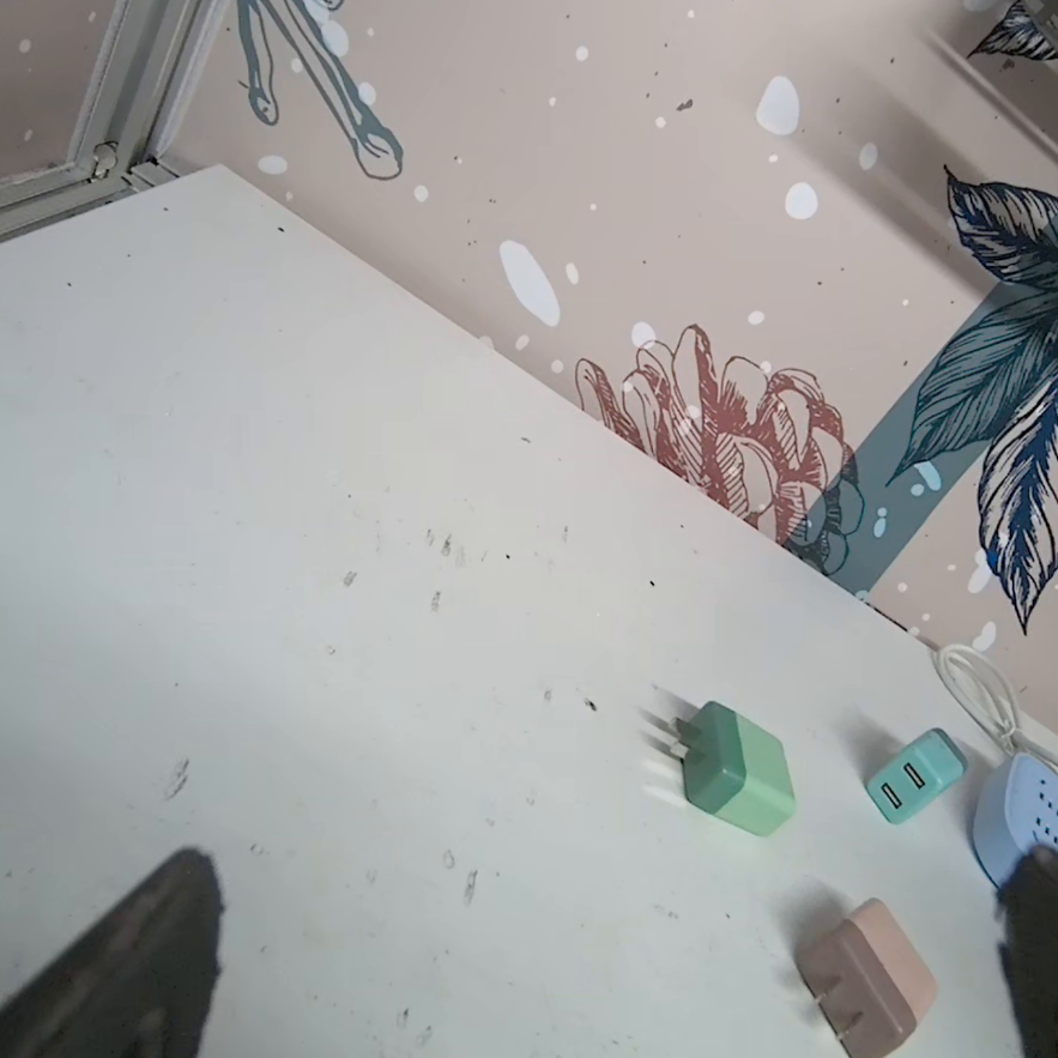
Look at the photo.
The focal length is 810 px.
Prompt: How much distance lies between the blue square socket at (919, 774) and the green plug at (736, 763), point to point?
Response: I get 147 millimetres.

